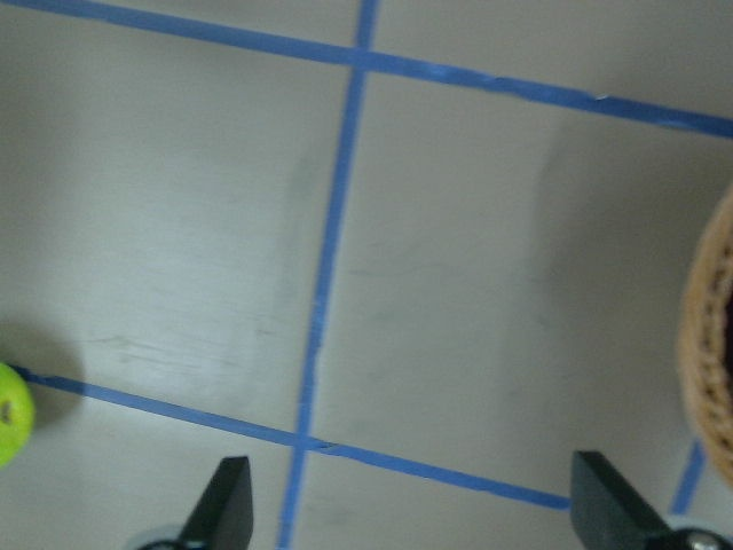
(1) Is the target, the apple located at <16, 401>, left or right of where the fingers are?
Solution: Left
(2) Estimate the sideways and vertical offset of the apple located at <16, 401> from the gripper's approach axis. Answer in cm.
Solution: Left: 23.5 centimetres; down: 4.2 centimetres
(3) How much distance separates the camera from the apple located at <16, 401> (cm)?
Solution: 33.5 centimetres
